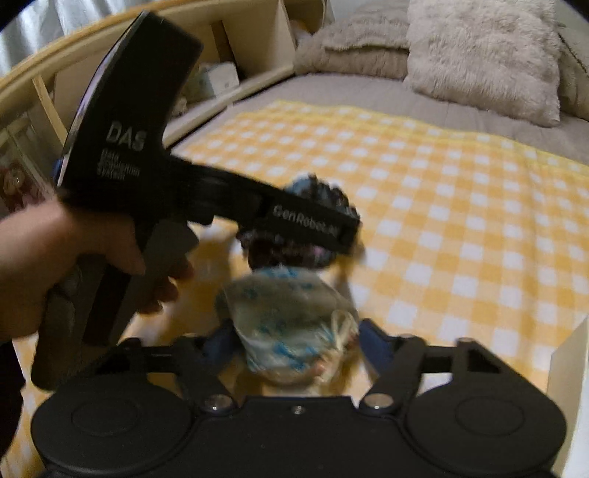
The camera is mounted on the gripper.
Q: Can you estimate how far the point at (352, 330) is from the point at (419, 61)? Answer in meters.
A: 0.593 m
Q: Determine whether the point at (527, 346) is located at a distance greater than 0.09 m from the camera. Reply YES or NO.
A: YES
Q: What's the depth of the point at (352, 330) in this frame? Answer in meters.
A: 0.142 m
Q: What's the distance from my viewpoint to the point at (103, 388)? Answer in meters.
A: 0.050 m
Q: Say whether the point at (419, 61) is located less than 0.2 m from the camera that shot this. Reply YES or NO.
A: NO
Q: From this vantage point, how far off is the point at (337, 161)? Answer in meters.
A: 0.325 m
